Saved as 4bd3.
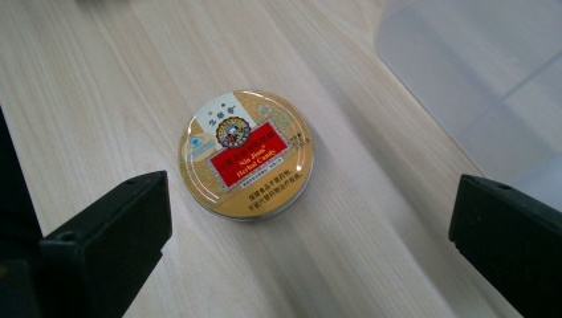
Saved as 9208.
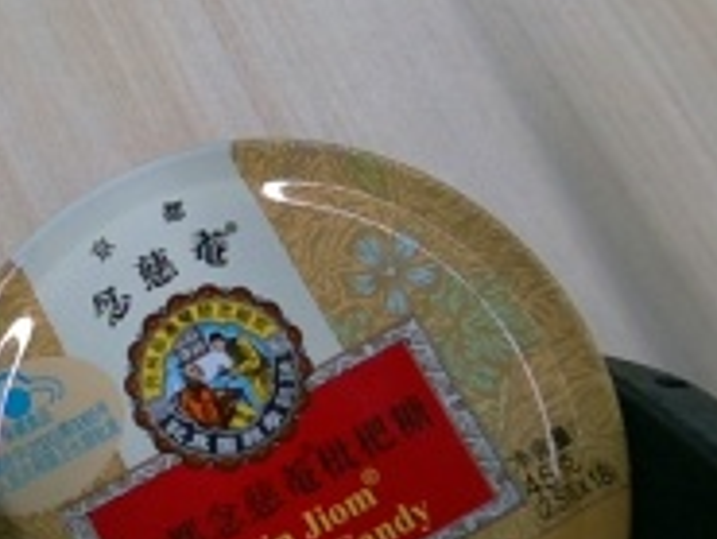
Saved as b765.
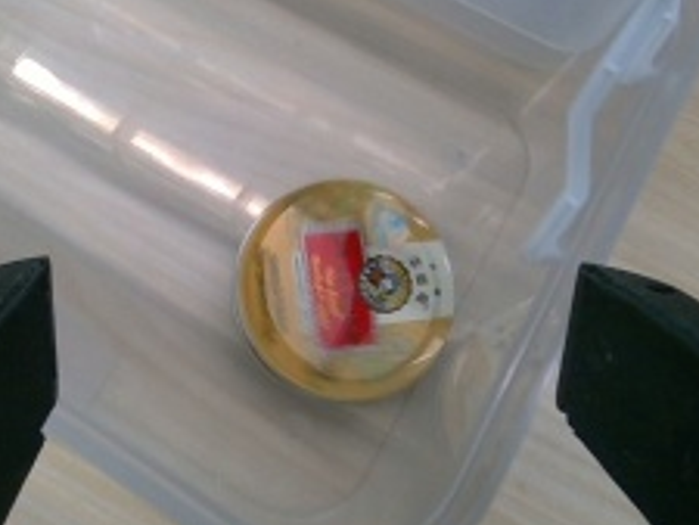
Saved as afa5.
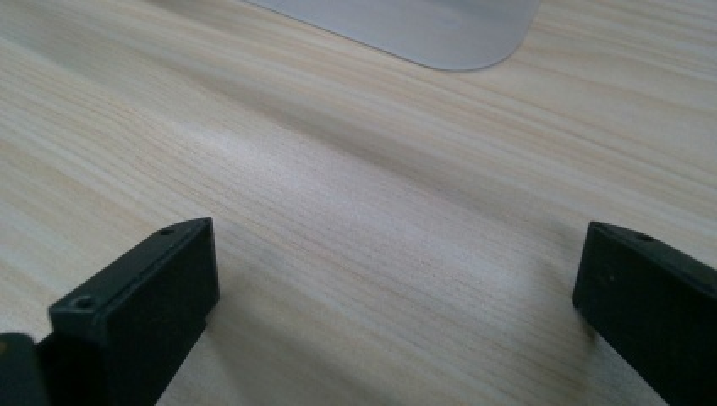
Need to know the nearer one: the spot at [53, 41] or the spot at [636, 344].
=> spot at [636, 344]
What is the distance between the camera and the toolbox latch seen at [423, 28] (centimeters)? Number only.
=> 14.4
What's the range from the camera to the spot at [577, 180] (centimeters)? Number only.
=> 11.3
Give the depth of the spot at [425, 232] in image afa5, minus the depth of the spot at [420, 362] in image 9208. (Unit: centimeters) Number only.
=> 3.0
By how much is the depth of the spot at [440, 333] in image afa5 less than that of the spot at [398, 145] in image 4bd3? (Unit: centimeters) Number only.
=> 7.9
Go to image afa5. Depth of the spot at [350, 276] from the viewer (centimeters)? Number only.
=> 9.9
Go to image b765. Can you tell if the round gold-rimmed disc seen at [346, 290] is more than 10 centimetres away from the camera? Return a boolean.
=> True
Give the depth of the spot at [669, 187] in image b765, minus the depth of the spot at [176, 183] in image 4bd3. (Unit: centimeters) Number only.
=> 10.9
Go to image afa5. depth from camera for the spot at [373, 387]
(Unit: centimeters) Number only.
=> 8.7
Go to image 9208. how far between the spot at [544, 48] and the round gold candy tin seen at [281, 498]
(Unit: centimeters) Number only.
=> 10.8
